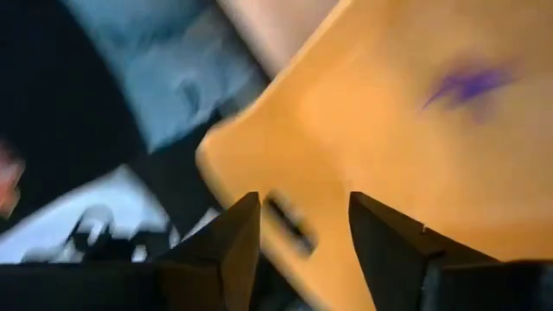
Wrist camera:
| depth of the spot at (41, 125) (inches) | 18.6 |
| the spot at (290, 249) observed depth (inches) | 6.9 |
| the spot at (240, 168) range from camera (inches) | 6.4 |
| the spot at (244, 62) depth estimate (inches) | 8.1 |
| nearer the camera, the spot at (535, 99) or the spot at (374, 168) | spot at (535, 99) |
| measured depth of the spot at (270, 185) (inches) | 6.8 |
